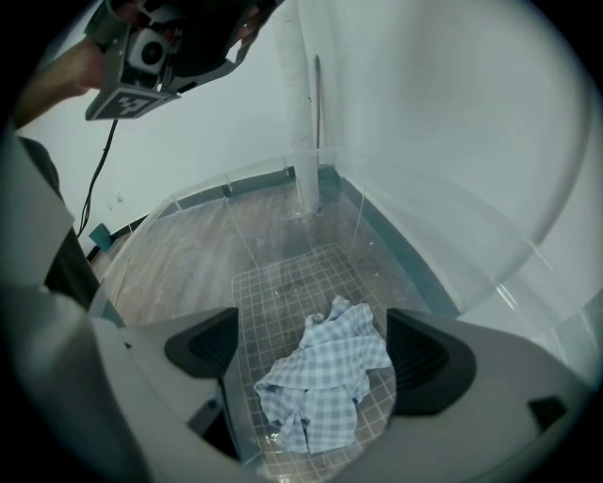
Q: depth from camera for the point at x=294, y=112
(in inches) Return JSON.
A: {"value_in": 13.8}
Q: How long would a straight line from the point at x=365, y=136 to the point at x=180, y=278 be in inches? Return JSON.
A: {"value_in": 33.5}
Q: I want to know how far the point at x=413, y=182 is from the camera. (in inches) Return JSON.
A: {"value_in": 10.9}
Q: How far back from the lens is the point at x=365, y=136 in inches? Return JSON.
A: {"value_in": 16.0}
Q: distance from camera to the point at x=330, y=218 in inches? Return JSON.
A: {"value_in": 21.4}
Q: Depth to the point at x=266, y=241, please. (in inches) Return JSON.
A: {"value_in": 19.5}
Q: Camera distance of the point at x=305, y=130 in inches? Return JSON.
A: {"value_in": 15.4}
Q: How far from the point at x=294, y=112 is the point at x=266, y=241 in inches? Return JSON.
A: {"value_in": 17.2}
